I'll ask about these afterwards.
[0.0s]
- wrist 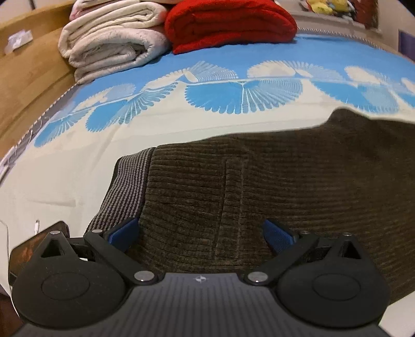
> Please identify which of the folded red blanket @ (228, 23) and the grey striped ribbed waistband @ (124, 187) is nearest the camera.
The closer one is the grey striped ribbed waistband.
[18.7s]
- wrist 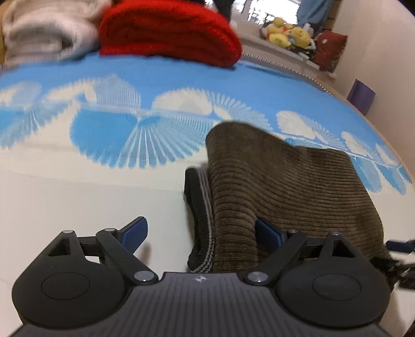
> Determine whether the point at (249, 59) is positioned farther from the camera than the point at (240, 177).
Yep
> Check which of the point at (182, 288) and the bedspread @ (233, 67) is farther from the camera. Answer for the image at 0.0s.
The bedspread @ (233, 67) is deeper.
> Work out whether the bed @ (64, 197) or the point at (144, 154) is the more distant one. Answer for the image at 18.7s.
The point at (144, 154) sits farther back.
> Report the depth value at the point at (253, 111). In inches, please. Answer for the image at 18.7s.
Looks like 17.9 inches.
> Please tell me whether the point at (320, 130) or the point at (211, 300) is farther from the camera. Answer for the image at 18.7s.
The point at (320, 130) sits farther back.
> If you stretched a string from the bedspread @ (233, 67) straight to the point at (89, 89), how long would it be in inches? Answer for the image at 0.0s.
Approximately 24.6 inches.
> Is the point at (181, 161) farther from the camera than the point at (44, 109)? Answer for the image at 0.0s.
Nope
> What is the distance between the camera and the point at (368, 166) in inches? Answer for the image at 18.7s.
18.0 inches, roughly.
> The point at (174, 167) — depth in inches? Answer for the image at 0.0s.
The point at (174, 167) sits about 7.1 inches away.
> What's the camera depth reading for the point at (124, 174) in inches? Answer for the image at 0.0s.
7.1 inches.
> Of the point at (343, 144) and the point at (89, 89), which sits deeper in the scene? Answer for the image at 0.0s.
The point at (89, 89) is further.
